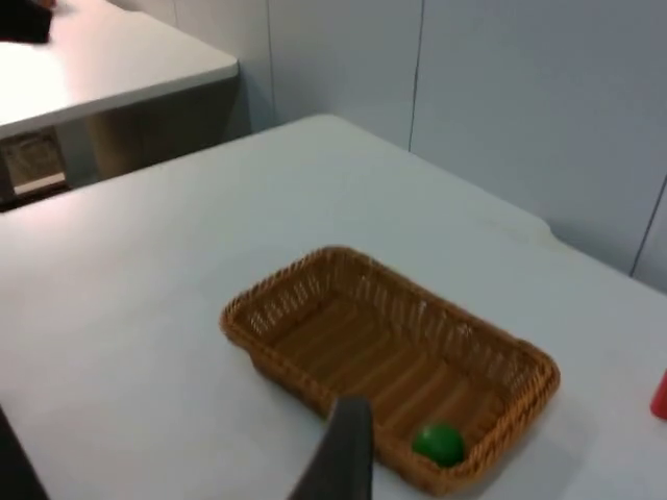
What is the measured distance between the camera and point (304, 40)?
116.4 centimetres

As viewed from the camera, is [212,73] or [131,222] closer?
[131,222]

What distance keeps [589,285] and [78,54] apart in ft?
3.884

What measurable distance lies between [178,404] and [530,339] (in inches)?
14.90

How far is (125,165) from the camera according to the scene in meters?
1.695

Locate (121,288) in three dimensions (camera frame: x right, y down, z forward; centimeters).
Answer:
(-25.1, 2.4, 75.9)

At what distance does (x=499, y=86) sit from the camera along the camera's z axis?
874 mm

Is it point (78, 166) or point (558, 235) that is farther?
point (78, 166)

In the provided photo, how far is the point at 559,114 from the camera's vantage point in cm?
82.1

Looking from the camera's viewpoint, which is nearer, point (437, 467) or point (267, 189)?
point (437, 467)

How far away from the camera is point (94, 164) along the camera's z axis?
1661 millimetres

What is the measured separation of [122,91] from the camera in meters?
1.247

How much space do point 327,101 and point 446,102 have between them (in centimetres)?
29.2

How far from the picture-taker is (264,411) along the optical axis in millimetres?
608

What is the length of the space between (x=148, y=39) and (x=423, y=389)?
1.215 m

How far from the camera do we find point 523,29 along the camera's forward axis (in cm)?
81.4

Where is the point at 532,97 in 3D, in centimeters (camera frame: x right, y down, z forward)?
(26.3, -22.5, 84.2)

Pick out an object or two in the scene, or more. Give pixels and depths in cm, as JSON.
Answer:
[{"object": "ball", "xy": [438, 443], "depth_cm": 51.8}, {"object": "basket", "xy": [314, 260], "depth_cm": 70.3}]
